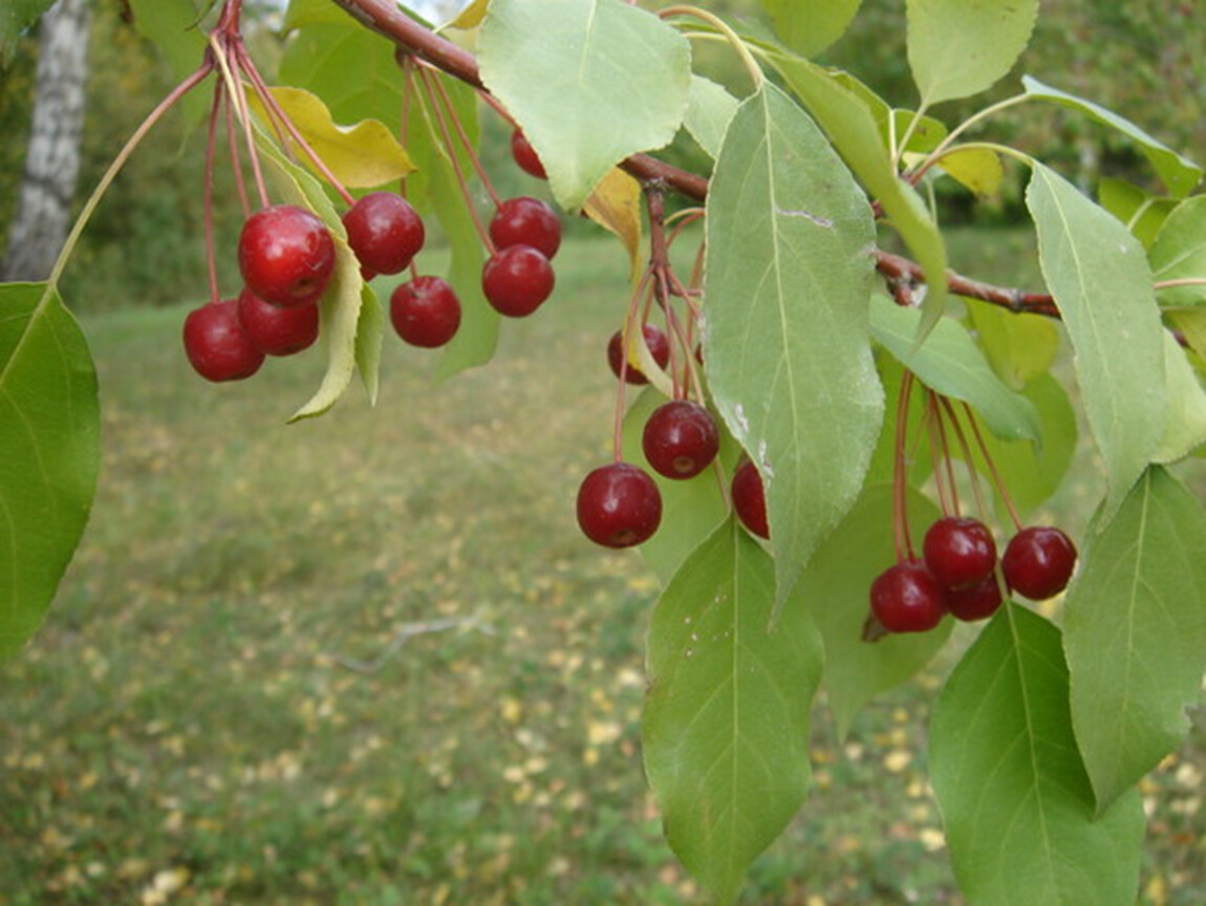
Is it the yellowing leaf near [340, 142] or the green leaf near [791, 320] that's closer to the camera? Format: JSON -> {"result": "green leaf"}
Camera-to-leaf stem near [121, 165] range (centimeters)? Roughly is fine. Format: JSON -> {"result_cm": 25}
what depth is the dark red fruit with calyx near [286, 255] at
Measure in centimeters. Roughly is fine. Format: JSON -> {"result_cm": 23}
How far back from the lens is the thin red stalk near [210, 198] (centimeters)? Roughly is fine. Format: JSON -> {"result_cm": 28}
